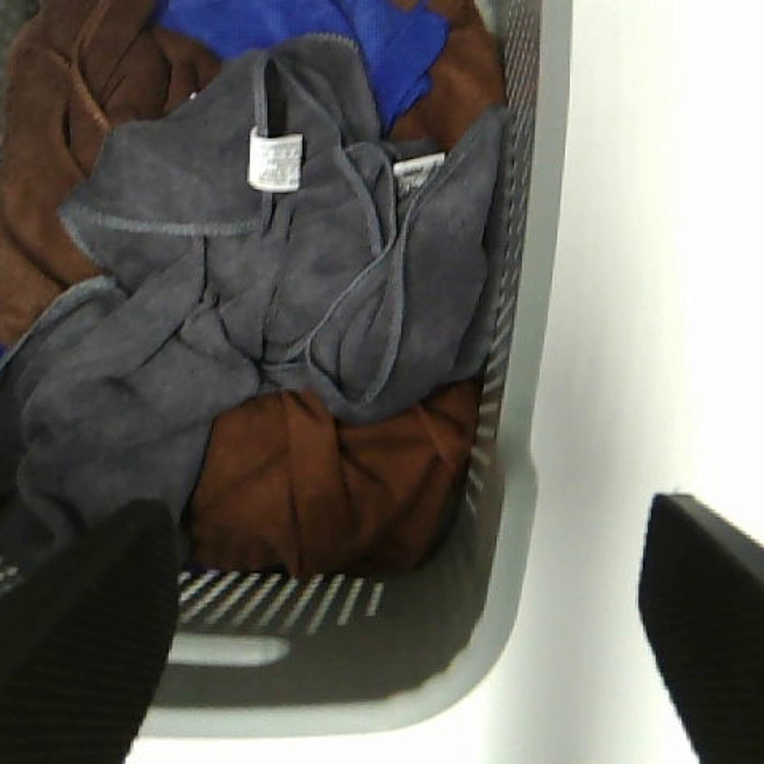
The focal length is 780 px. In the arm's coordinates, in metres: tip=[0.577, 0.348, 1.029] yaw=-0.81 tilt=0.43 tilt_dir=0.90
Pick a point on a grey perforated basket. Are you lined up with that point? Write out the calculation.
Grey perforated basket: at (274, 656)
Where the gripper would land: (428, 446)
Gap right in the picture: about -0.049 m
Gap up in the picture: about -0.063 m
Picture right, in the arm's axes = (cos(yaw), sin(yaw)) = (cos(-0.81), sin(-0.81)) = (0.689, -0.724)
Picture up, in the arm's axes = (-sin(yaw), cos(yaw)) = (0.724, 0.689)
Move = gap right * picture right + gap up * picture up = -0.049 * (0.689, -0.724) + (-0.063) * (0.724, 0.689) = (-0.079, -0.008) m
Goal = tip + move = (0.577, 0.348) + (-0.079, -0.008) = (0.498, 0.340) m
Distance to move = sqrt((-0.079)^2 + (-0.008)^2) = 0.079 m
Lined up (within 0.02 m)? 0.079 >= 0.02, so no
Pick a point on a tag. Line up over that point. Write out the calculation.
Tag: at (274, 158)
Where the gripper would land: (428, 446)
Gap right in the picture: about -0.073 m
Gap up in the picture: about 0.133 m
Picture right, in the arm's axes = (cos(yaw), sin(yaw)) = (cos(-0.81), sin(-0.81)) = (0.689, -0.724)
Picture up, in the arm's axes = (-sin(yaw), cos(yaw)) = (0.724, 0.689)
Move = gap right * picture right + gap up * picture up = -0.073 * (0.689, -0.724) + 0.133 * (0.724, 0.689) = (0.046, 0.144) m
Goal = tip + move = (0.577, 0.348) + (0.046, 0.144) = (0.623, 0.492) m
Distance to move = sqrt(0.046^2 + 0.144^2) = 0.151 m
Lined up already (within 0.02 m)? 0.151 >= 0.02, so no
